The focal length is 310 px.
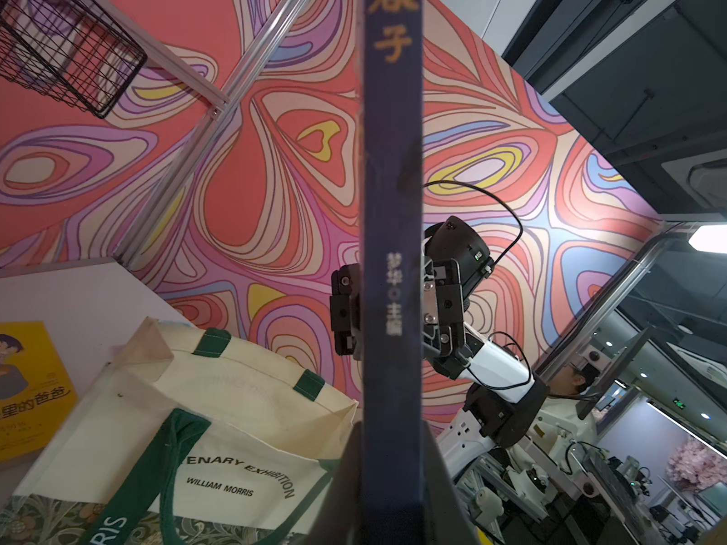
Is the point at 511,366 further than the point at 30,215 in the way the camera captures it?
No

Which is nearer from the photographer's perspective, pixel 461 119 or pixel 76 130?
pixel 76 130

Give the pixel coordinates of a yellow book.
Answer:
(0, 391)

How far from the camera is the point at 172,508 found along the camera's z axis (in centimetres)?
33.0

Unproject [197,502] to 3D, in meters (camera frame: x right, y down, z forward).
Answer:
(-0.183, 0.239, 0.356)

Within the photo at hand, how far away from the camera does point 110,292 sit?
68.7cm

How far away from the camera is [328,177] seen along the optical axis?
2.494ft

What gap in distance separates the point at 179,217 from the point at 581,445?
112.7 centimetres

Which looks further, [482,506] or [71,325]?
[482,506]

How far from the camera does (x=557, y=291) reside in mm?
745

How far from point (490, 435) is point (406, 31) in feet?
1.782

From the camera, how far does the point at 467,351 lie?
1.061 ft

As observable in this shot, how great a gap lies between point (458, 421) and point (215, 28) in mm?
837

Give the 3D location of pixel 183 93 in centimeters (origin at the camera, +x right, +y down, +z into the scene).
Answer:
(-37.6, -35.5, 66.7)

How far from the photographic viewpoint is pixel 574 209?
0.715 meters

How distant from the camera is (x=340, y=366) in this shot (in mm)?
822

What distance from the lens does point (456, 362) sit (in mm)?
333

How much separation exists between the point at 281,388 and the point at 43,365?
0.339 meters
